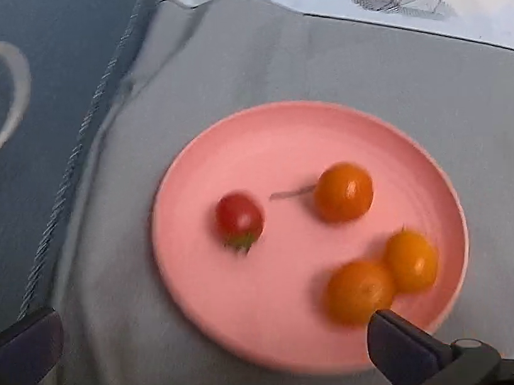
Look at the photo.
grip width for the cherry tomato near (239, 214): 1.3 inches
depth of the pink plate near (257, 302): 10.7 inches
real distance the cherry tomato near (239, 214) to the pink plate near (257, 302): 2.1 inches
